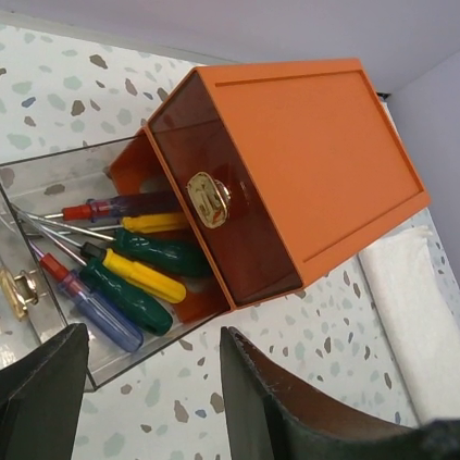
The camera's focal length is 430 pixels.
I'm about to grab the green handle at x=137, y=305. How wide is it? [cm]

About 2.1 cm

What's the biggest dimension of the green handle at x=137, y=305? [cm]

About 8.4 cm

Distance of the small screwdriver at x=94, y=305 from the lens? [cm]

About 32.8 cm

